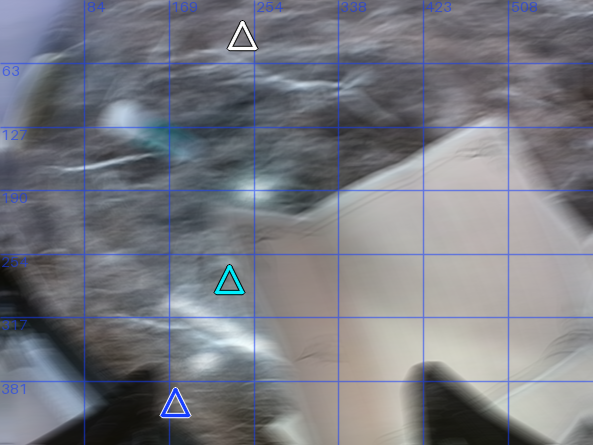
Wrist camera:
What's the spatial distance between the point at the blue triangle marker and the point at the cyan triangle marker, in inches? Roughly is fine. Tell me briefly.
Straight line: 5 in.
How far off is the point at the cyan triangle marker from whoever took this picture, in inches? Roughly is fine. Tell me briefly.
About 10 in from the camera.
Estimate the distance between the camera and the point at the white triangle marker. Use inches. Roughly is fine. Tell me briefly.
Looks like 11 in.
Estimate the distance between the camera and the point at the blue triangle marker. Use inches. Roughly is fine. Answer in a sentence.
It's about 10 in away.
